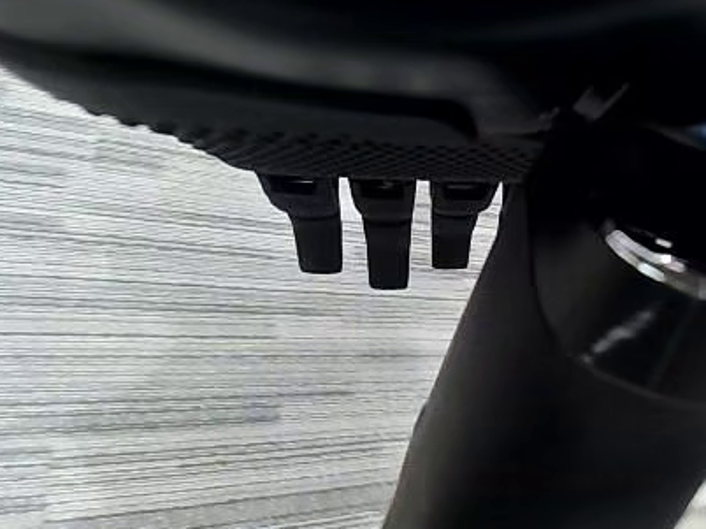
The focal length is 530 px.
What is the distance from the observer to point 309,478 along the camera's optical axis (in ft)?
1.900

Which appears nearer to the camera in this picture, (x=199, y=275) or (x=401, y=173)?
(x=401, y=173)

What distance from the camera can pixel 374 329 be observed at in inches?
25.87

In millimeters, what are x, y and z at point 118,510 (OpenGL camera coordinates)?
(-214, -230, -539)

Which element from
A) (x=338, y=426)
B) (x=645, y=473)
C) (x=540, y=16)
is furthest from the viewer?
(x=338, y=426)

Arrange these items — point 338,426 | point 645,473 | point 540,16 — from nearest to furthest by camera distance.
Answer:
point 540,16, point 645,473, point 338,426

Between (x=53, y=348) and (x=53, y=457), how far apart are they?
104 mm

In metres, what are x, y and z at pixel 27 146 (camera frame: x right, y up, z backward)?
(-0.343, 0.126, -0.652)

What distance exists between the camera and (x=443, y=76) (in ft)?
0.200

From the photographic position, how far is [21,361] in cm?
57.4

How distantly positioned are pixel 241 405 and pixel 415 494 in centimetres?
51.1

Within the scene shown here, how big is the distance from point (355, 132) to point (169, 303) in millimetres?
577

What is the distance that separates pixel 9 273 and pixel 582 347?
2.109 ft

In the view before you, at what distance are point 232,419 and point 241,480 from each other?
62 millimetres

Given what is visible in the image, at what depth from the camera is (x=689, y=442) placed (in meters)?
0.073

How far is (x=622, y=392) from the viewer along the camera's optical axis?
7.2 cm

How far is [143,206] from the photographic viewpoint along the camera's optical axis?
25.65 inches

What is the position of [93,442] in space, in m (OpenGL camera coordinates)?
(-0.242, -0.170, -0.558)

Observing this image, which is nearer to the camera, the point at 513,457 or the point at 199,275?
the point at 513,457

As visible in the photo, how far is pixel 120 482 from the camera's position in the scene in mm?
548

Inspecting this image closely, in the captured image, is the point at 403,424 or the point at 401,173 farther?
the point at 403,424

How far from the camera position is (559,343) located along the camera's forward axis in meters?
0.076

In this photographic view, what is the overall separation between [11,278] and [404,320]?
1.341 feet
